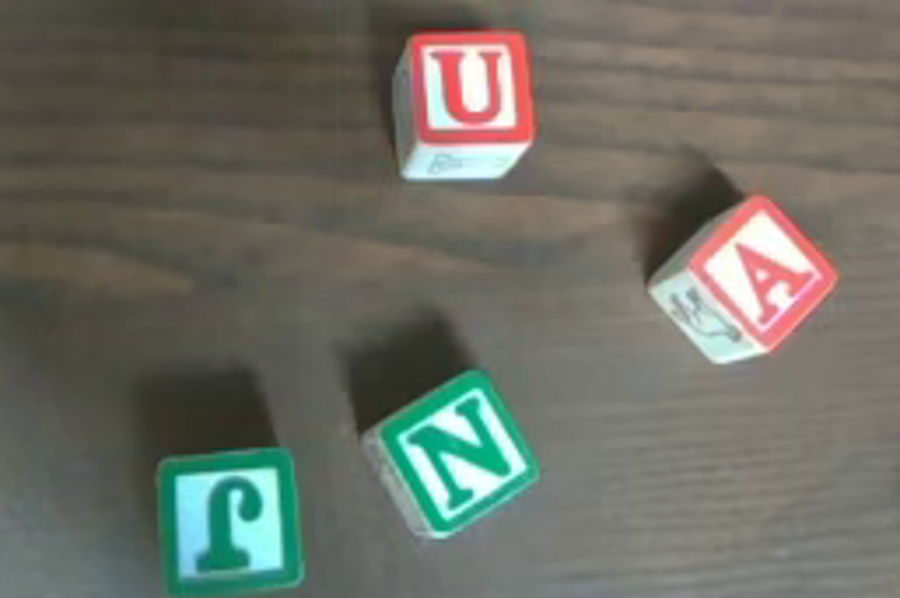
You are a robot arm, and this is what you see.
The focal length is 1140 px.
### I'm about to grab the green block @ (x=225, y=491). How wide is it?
3.0 centimetres

